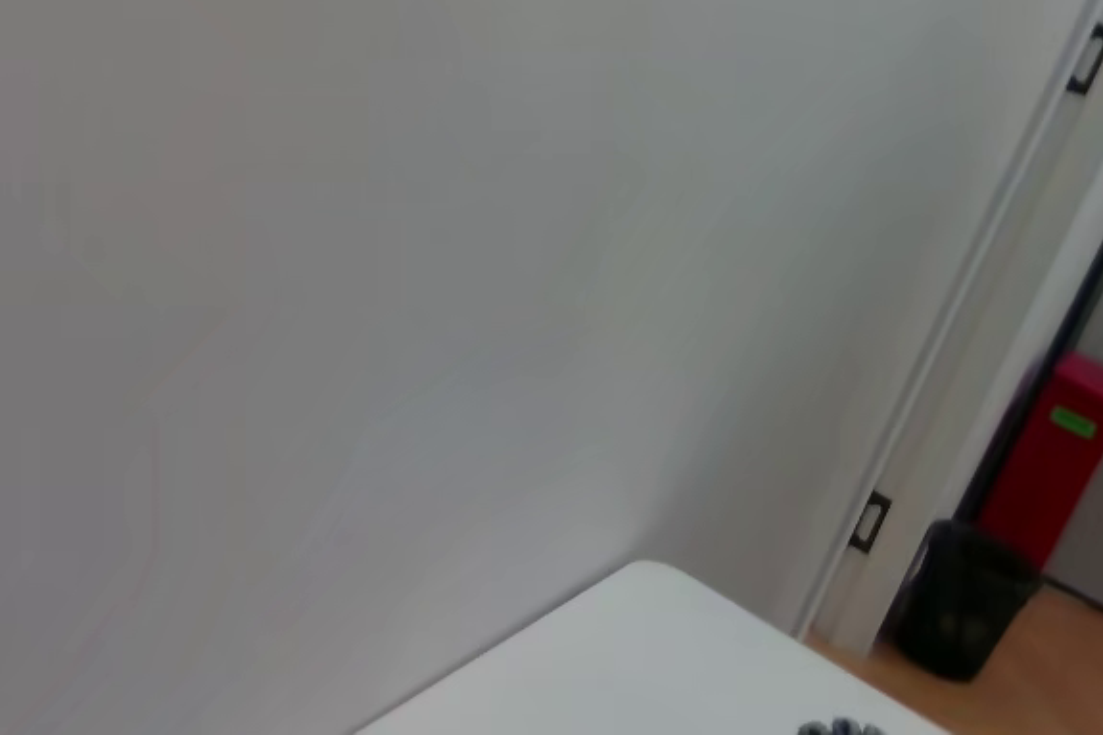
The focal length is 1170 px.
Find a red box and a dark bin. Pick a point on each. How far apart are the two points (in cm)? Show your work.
Red box: pixel (1061, 457), depth ≈ 269.0 cm
Dark bin: pixel (960, 597), depth ≈ 242.6 cm
Gap in the image plane ≈ 39.9 cm
Depth gap = 269.0 − 242.6 = 26.4 cm
Total distance = √(gap in the image plane² + depth gap²) = √(39.9² + 26.4²) = 47.8 cm
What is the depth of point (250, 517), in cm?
38.5
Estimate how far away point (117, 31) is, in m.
0.27
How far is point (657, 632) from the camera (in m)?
0.66
